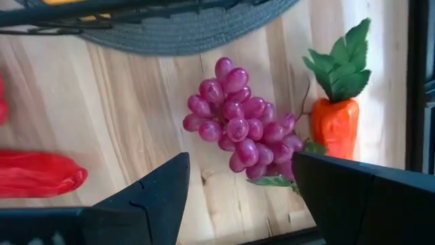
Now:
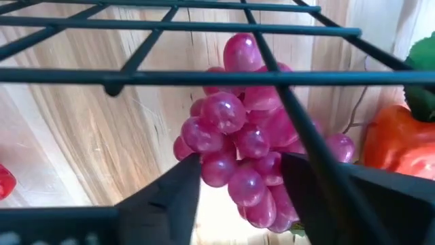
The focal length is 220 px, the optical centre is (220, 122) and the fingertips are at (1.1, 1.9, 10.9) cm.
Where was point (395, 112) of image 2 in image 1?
[321, 100]
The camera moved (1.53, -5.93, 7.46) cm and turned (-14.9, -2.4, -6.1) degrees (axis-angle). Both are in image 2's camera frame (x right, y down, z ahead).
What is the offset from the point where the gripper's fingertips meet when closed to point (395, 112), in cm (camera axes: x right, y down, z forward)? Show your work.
Match in image 1: (321, 100)
Lens distortion: small
With the camera's turn undone = (321, 100) rotated by (14.9, 2.4, 6.1) degrees = (344, 51)
Disparity in y = 51 − 112 = -61 px
Pixels from centre = 51 − 122 = -71 px
Depth = (focal length × move down − pixels from centre × move ahead) ÷ disparity = (220 × (-5.93) − (-71) × 7.46) ÷ (-61) = (-1304.6 − (-529.66)) ÷ (-61) = -774.94 ÷ (-61) = 12.7 cm
Right of the camera = (x − centre x) × depth ÷ focal length = (395 − 220) × 12.7 ÷ 220 = 10.1 cm
Down from the camera = (y − centre y) × depth ÷ focal length = (112 − 122) × 12.7 ÷ 220 = -0.6 cm
From the fingertips = (right, down, depth) − fingertips = (10.1, -0.6, 12.7) − (1.1, 1.9, 10.9) = (9.0, -2.5, 1.8) cm
Would the fingertips close on that exact spot? no
